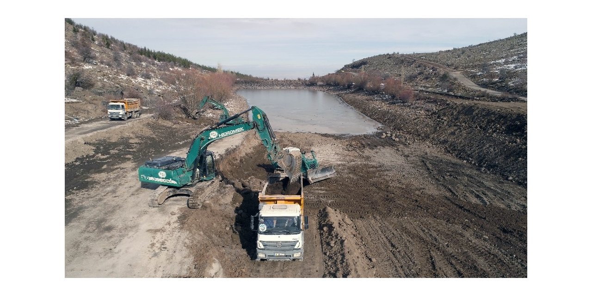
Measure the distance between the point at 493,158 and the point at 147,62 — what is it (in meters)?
68.4

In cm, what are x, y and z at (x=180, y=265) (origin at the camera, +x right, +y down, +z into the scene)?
(-384, 389, 1108)

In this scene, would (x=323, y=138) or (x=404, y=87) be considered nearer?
(x=323, y=138)

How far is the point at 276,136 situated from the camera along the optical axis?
33656mm

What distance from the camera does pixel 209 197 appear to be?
1650 centimetres

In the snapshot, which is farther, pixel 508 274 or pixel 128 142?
pixel 128 142

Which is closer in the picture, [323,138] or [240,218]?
[240,218]

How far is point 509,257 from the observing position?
12.4 metres

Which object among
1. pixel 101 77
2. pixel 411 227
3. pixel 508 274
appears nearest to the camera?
pixel 508 274

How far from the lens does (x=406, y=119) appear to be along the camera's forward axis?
39.7m

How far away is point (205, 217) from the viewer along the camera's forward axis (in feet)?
47.9

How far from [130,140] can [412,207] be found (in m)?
22.4

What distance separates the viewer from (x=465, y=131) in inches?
1179

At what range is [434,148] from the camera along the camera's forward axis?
28.4m

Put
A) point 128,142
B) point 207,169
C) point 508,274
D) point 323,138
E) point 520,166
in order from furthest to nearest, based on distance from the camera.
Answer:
point 323,138
point 128,142
point 520,166
point 207,169
point 508,274

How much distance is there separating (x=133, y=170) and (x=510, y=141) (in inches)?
1036

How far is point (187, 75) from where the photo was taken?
138 ft

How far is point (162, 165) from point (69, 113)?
2485 cm

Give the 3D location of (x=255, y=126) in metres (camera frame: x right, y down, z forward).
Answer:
(-1.90, -1.02, 15.86)

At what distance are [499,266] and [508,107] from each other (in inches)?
967

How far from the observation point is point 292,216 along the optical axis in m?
11.6

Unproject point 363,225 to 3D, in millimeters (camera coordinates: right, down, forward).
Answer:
(3026, 3463, 15023)

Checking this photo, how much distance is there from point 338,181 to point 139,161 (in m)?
13.3
